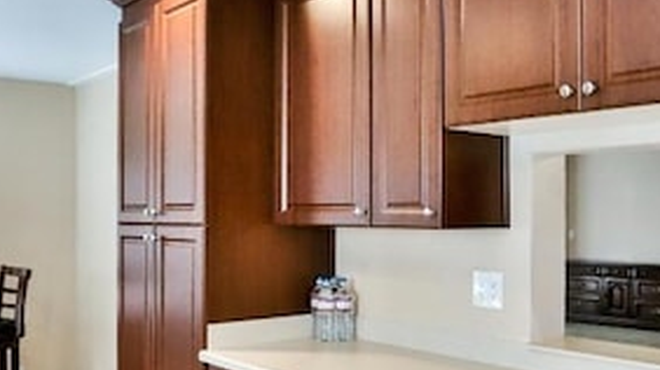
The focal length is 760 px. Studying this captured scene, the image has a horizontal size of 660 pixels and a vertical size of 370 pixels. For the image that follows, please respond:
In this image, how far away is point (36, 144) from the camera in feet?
17.8

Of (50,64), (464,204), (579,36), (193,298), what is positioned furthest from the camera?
(50,64)

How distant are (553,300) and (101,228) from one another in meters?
3.57

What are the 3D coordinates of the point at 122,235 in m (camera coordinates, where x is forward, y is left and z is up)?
(3.37, 0.94, -0.23)

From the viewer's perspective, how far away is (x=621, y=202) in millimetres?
3214

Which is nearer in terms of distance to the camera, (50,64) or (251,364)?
(251,364)

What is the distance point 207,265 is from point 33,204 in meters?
3.07

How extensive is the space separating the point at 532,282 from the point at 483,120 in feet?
1.90

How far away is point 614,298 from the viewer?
318 cm

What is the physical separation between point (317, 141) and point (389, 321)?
0.75 meters

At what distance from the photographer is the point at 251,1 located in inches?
118

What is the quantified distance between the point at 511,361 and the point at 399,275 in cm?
60

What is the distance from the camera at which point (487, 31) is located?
2253 millimetres

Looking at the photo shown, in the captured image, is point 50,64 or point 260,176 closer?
point 260,176

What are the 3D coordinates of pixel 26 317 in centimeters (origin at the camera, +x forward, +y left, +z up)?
(537, 221, -97)

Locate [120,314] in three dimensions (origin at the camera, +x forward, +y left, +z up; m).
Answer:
(3.37, 0.95, -0.59)

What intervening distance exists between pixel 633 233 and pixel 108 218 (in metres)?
3.38

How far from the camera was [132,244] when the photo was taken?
10.8 feet

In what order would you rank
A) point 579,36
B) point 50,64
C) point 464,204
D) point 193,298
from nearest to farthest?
point 579,36
point 464,204
point 193,298
point 50,64

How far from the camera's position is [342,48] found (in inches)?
108

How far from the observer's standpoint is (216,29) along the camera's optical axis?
9.52 ft

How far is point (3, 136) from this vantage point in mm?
5297

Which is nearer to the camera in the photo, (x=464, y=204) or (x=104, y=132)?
(x=464, y=204)
